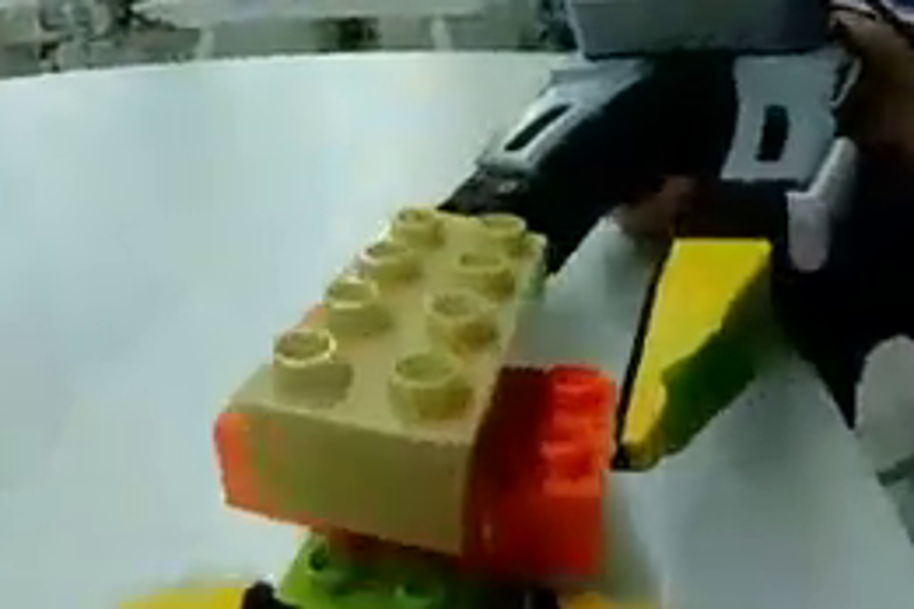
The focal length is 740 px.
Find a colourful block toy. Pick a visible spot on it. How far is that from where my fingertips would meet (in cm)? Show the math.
Where the fingertips would meet: at (367, 537), depth: about 12.4 cm
Colourful block toy: at (348, 439), depth: about 8.5 cm
Forward = object depth - fingertip depth = 8.5 - 12.4 = -3.9 cm
Right of the fingertips: about -0.1 cm
Down from the fingertips: about -2.8 cm
Total distance = sqrt(forward^2 + right^2 + down^2) = sqrt((-3.9)^2 + (-0.1)^2 + (-2.8)^2) = 4.8 cm
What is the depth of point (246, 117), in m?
0.503
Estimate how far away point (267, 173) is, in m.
0.378
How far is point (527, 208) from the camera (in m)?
0.182
